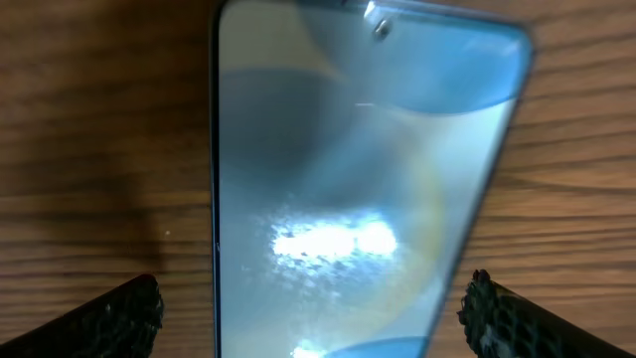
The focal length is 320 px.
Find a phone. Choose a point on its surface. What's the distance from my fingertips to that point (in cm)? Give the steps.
Where the fingertips would meet: at (315, 294), depth: about 9.5 cm
Phone: at (368, 89), depth: about 8.3 cm
Forward = object depth - fingertip depth = 8.3 - 9.5 = -1.2 cm
Right of the fingertips: about 1.4 cm
Down from the fingertips: about -5.7 cm
Straight-line distance = sqrt(forward^2 + right^2 + down^2) = sqrt((-1.2)^2 + 1.4^2 + (-5.7)^2) = 6.0 cm
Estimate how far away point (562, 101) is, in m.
0.09
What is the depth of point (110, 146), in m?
0.09
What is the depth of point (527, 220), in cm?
10.7
